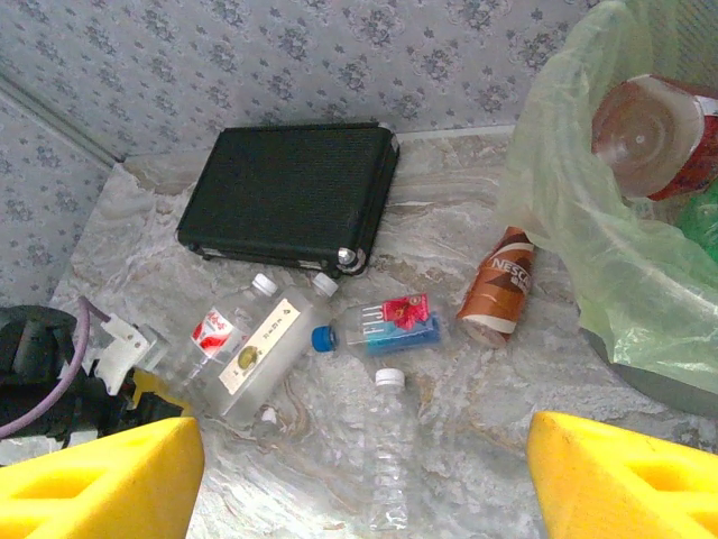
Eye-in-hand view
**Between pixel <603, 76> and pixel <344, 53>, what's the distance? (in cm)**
Approx. 37.3 cm.

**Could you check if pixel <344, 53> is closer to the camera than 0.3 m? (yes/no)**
No.

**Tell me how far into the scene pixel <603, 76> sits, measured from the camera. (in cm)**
Approx. 25.8 cm.

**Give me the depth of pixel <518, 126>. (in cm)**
Approx. 26.4 cm.

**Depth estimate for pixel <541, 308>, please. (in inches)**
Approx. 18.7 in.

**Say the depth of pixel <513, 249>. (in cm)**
Approx. 46.2 cm.

